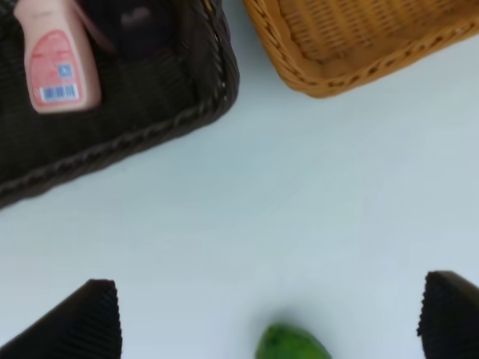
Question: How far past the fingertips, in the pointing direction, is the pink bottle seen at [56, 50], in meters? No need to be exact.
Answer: Around 0.26 m.

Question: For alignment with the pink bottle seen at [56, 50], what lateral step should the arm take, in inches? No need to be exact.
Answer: Left 6 in.

